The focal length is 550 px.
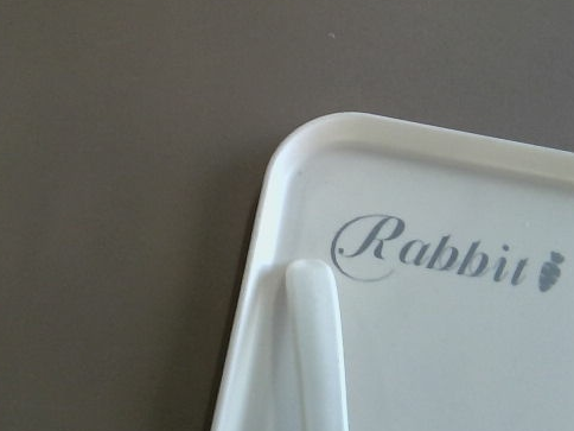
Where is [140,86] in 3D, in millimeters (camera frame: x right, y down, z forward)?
(-61, -54, 225)

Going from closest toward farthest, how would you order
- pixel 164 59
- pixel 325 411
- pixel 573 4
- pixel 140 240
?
1. pixel 325 411
2. pixel 140 240
3. pixel 164 59
4. pixel 573 4

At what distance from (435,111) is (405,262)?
69 mm

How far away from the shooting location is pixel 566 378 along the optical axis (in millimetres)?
198

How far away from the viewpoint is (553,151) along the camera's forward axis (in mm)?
214

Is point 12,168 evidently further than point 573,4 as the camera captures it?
No

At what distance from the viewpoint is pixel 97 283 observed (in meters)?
0.20

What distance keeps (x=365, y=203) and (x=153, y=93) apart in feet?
0.32

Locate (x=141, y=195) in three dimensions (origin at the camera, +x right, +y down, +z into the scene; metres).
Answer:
(-0.056, -0.008, 0.210)

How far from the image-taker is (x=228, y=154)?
8.58 inches

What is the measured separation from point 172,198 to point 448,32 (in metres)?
0.14

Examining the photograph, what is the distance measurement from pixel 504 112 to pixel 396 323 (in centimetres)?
10.4

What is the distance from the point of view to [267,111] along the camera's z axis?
0.23 metres

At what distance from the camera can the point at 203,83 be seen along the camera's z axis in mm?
228

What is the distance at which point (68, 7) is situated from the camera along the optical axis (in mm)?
236

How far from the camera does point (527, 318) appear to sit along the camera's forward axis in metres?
0.20

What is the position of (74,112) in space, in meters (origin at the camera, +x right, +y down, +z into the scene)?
(-0.086, -0.042, 0.219)

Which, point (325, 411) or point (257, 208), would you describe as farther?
point (257, 208)

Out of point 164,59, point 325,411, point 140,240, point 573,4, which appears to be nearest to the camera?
point 325,411

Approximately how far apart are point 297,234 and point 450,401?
0.258 feet

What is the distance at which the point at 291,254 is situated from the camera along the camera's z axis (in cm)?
20.3

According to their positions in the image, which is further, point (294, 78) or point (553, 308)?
point (294, 78)

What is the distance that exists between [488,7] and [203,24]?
0.13 m
